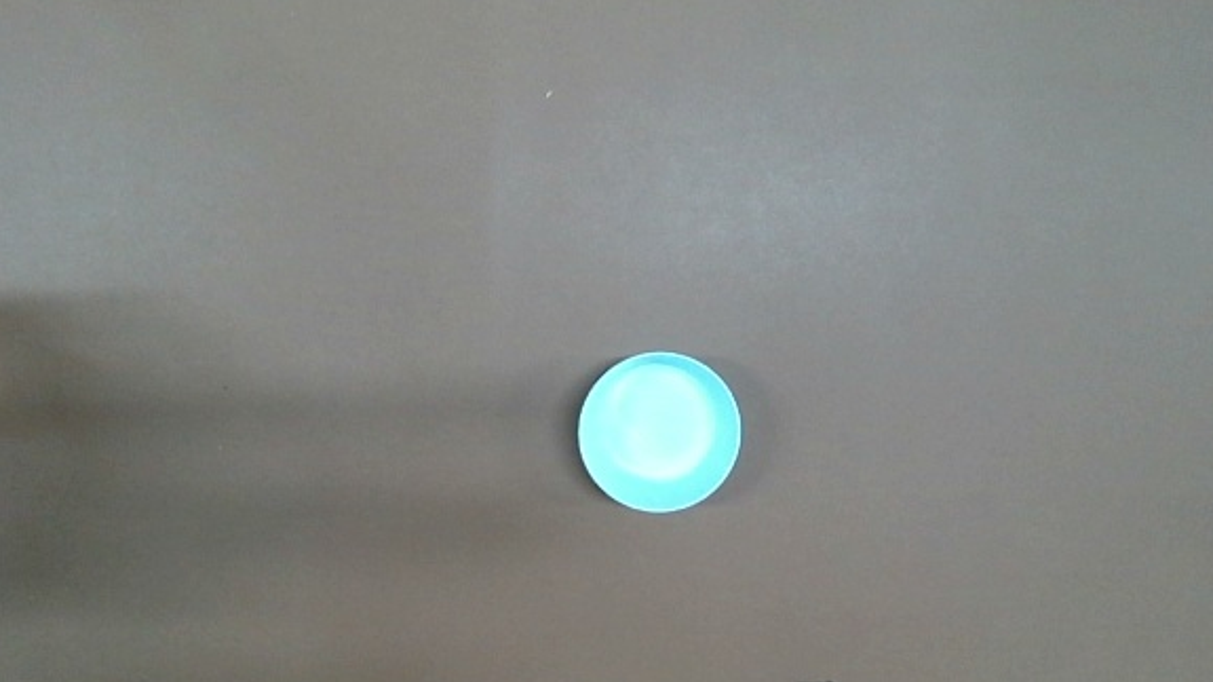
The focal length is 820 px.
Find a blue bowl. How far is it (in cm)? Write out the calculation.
Position in the image: (659, 425)
Opposite edges: (579, 432), (739, 432)
Size in the image = 739 − 579 = 160 px
True size ≈ 12.0 cm
Depth = focal length × true size ÷ size in the image = 820 × 12.0 ÷ 160 = 61.5 cm
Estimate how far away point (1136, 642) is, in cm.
66.3
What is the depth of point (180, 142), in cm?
60.7
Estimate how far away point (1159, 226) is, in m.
0.612
